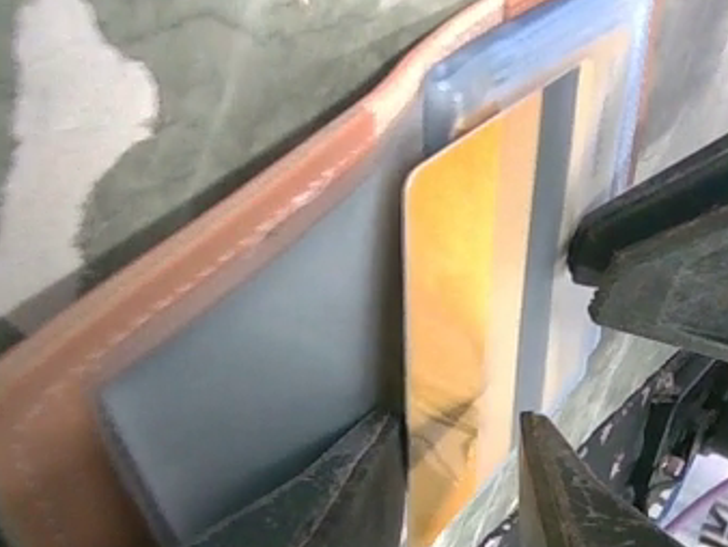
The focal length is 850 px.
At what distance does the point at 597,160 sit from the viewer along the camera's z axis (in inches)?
6.60

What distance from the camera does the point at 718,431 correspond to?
0.40 m

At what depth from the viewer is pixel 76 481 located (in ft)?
0.31

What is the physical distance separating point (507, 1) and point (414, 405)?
68mm

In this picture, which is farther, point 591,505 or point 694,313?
point 694,313

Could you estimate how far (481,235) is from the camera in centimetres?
13.9

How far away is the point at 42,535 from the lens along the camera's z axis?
9.4cm

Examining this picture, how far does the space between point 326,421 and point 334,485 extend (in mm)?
27

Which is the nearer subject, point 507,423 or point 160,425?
point 160,425

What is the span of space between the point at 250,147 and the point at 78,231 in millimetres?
24

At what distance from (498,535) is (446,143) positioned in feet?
0.47

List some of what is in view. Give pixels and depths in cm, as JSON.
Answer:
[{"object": "card holder", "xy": [31, 433], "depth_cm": 8.9}, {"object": "gold card", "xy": [462, 240], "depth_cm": 13.5}]

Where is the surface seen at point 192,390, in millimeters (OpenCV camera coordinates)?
(-20, 14, 106)

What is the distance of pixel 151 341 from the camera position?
98 millimetres

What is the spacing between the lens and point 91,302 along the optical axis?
9.2 centimetres

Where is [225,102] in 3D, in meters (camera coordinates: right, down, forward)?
(-0.015, -0.019, 0.100)

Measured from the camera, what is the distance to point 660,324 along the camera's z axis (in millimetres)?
150

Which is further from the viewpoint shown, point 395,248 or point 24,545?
point 395,248
